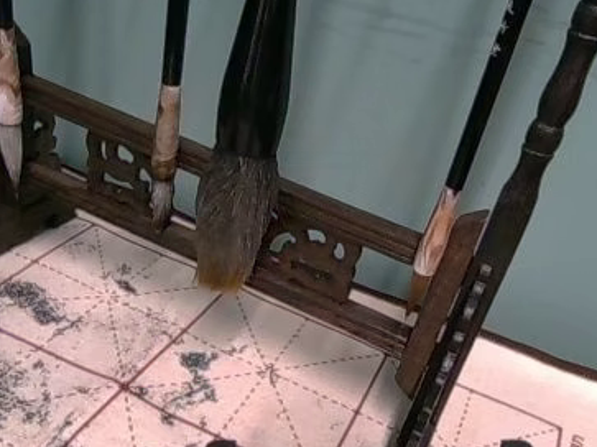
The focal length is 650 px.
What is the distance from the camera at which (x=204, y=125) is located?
0.406 m

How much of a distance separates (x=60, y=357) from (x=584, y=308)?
0.930 feet

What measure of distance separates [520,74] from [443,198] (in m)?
0.130

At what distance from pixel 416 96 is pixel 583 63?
0.151 metres

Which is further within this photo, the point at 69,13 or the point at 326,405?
the point at 69,13

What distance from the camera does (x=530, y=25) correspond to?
1.039 feet

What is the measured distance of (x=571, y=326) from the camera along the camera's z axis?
1.210 feet

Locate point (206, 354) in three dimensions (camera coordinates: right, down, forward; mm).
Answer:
(-46, 66, 329)

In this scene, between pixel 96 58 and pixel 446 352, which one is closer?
pixel 446 352

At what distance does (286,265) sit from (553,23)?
0.175m

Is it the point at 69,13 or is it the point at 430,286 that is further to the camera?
the point at 69,13

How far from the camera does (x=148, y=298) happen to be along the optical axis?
0.356m

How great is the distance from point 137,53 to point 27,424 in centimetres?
23.0

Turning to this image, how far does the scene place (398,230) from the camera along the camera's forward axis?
10.22 inches

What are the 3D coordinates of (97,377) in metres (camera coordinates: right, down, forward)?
(-0.093, 0.072, 0.304)

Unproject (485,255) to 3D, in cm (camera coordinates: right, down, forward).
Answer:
(7.1, 1.2, 23.9)

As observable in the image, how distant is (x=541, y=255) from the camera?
0.360 m

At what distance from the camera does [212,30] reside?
14.91 inches

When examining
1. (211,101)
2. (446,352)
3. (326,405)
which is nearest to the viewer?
(446,352)

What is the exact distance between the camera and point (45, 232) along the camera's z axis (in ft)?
1.280

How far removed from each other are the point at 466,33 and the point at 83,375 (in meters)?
0.250

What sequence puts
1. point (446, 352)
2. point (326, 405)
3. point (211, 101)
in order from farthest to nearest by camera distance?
point (211, 101)
point (326, 405)
point (446, 352)

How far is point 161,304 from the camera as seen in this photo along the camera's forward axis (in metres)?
0.354
